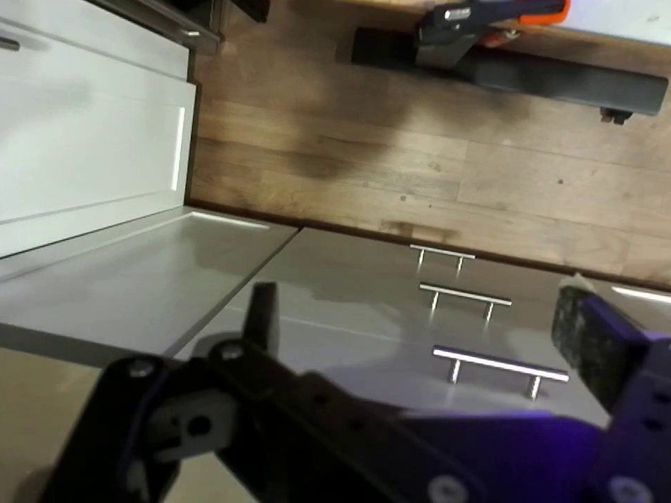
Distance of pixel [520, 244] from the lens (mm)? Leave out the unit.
1225
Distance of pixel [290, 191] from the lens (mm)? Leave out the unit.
1249
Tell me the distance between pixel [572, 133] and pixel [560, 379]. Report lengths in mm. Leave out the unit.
843
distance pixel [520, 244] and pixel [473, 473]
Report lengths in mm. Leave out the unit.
1220
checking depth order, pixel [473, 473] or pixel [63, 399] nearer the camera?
pixel [473, 473]
